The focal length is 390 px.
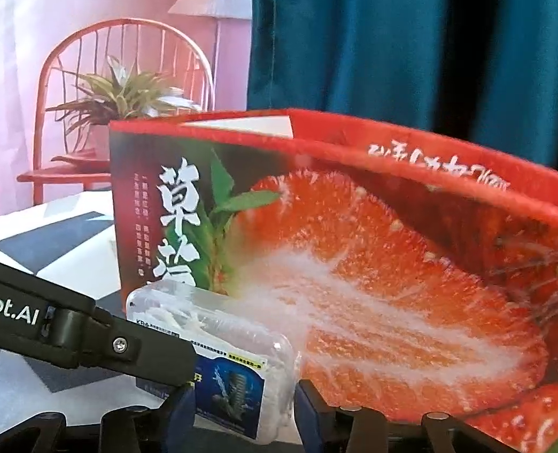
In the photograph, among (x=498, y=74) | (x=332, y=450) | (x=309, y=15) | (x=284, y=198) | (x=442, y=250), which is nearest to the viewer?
(x=332, y=450)

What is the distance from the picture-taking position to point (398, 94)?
43.7cm

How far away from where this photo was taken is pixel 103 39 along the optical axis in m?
0.793

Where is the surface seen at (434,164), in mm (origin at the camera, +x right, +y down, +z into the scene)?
(140, -60, 341)

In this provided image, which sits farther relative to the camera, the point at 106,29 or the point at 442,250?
the point at 106,29

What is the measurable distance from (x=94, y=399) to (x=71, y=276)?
0.489ft

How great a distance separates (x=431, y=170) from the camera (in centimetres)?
13.8

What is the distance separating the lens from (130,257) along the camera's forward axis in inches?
9.10

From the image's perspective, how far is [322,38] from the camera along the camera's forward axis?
459mm

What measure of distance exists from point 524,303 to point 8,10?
40.87 inches

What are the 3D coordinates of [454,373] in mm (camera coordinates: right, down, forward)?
(75, 58, 149)

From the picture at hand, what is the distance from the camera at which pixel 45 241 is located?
36.1 centimetres

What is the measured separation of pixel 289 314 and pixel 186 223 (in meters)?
0.069

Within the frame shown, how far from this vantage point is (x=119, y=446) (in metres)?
0.067

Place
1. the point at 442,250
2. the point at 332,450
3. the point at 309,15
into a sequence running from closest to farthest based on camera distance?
1. the point at 332,450
2. the point at 442,250
3. the point at 309,15

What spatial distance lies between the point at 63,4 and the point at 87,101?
0.258 m

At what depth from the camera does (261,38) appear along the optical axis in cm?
48.0

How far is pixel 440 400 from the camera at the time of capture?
0.506 ft

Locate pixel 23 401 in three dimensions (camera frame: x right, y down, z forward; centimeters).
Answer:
(-13.6, 8.8, 16.7)

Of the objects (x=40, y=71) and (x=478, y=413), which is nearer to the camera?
(x=478, y=413)

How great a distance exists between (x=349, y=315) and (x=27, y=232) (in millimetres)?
374

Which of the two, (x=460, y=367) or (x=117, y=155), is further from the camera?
(x=117, y=155)
